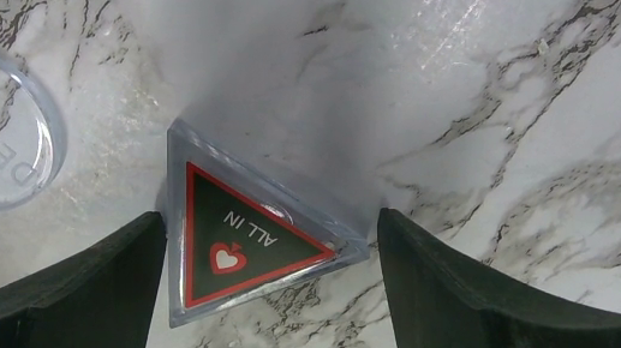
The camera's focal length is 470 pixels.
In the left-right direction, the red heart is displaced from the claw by 0.5 inches to the left.
